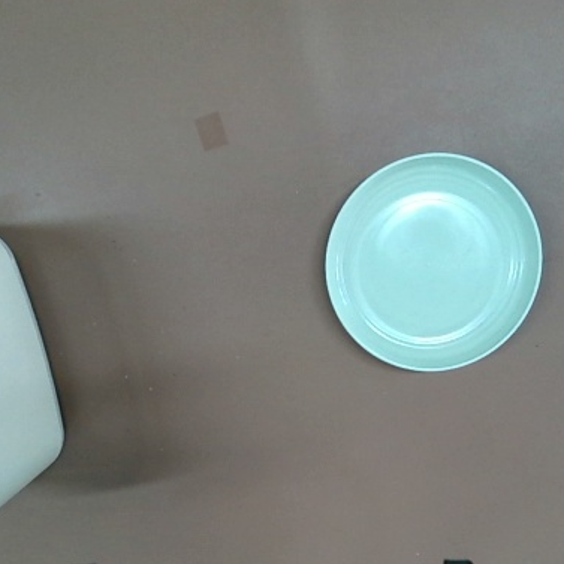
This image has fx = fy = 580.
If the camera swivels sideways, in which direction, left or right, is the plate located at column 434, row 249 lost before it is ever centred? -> Left
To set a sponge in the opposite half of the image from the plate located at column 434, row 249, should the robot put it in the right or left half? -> Left
